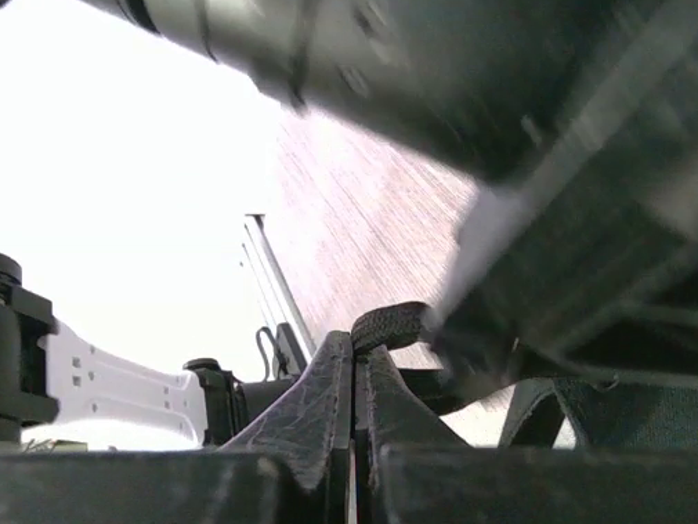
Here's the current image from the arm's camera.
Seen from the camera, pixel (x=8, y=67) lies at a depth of 24.2 inches.
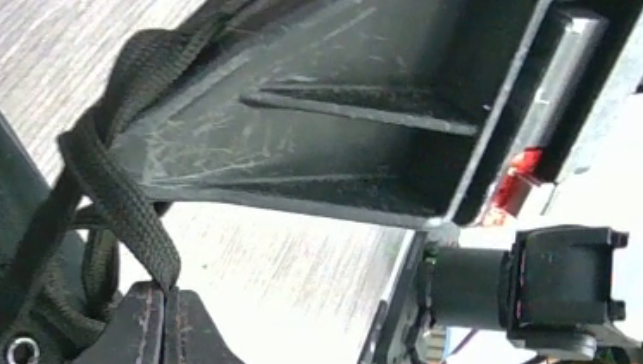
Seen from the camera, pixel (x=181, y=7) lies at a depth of 12.6 inches.
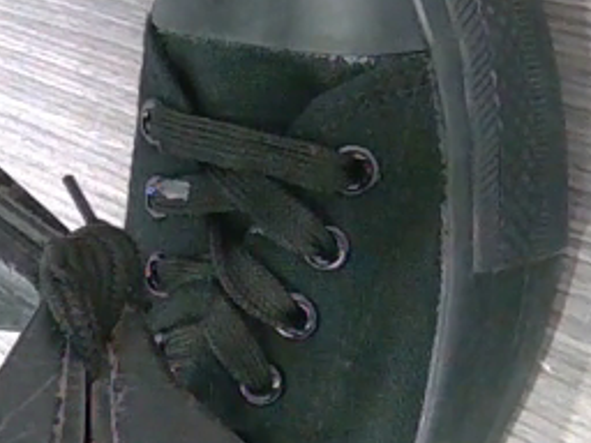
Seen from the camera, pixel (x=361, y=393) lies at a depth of 7.7 inches.
